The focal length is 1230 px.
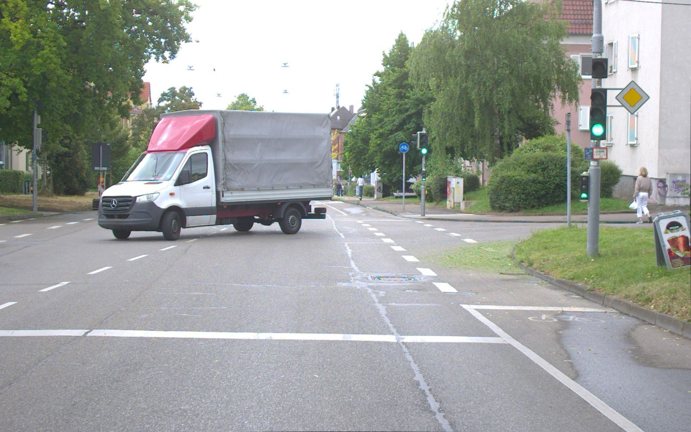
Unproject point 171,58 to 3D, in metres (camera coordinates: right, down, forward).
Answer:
(-7.20, -6.38, 51.76)

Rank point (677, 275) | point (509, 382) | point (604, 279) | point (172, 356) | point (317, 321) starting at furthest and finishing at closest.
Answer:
1. point (604, 279)
2. point (677, 275)
3. point (317, 321)
4. point (172, 356)
5. point (509, 382)

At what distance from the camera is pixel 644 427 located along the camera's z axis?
8132 millimetres

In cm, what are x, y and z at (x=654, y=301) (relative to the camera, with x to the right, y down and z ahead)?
(385, 111, 1526)

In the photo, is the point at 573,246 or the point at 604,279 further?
the point at 573,246

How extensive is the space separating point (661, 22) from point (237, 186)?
21082 millimetres

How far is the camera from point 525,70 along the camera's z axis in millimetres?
53840

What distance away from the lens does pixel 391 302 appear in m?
16.3

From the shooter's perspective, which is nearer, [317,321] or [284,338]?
[284,338]

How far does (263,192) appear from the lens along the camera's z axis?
103ft

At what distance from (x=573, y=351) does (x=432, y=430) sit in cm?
440

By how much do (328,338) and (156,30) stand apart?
38476 mm

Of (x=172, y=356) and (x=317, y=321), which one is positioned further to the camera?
(x=317, y=321)

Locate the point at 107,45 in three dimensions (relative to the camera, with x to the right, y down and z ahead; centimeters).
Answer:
(-908, -635, 4739)

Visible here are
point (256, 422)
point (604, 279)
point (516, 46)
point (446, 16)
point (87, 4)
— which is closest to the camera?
point (256, 422)

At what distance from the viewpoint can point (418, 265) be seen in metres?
22.5

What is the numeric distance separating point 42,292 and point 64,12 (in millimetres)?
32563

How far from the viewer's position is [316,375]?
10158 mm

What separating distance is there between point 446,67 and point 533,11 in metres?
4.62

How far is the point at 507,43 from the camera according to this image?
176 feet

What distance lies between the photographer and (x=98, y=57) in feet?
160

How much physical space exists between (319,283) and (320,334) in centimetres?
593

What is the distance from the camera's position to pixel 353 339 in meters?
12.4
